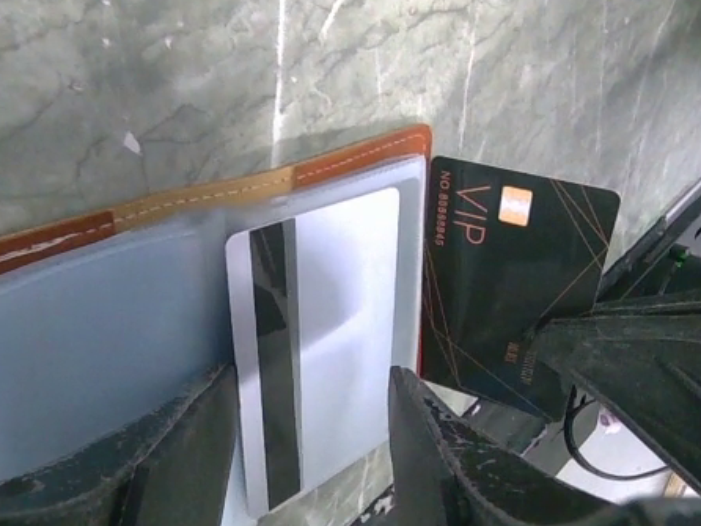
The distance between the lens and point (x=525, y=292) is 18.7 cm.
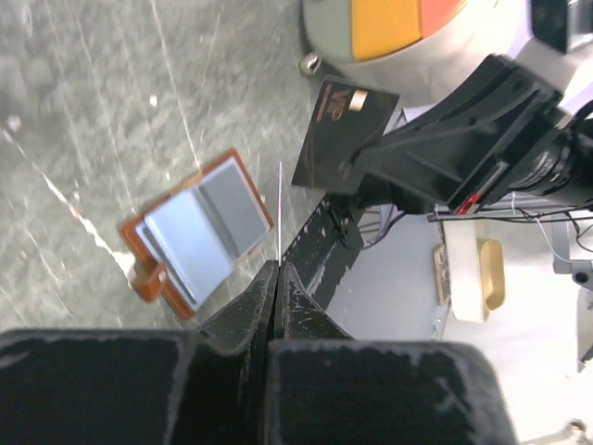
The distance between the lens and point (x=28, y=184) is 24.8 cm.
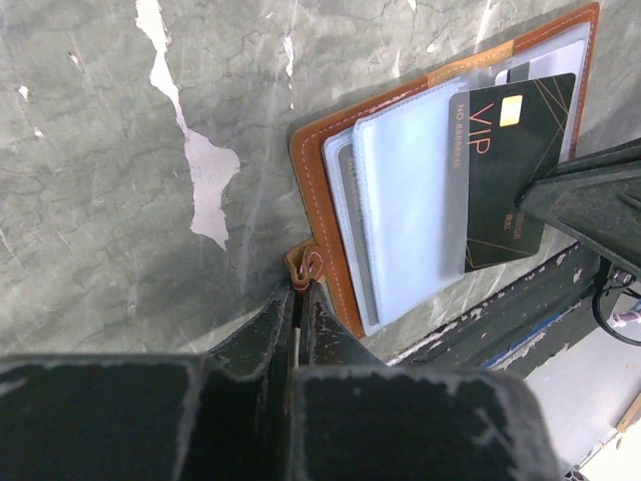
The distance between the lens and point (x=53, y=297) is 11.0 cm.
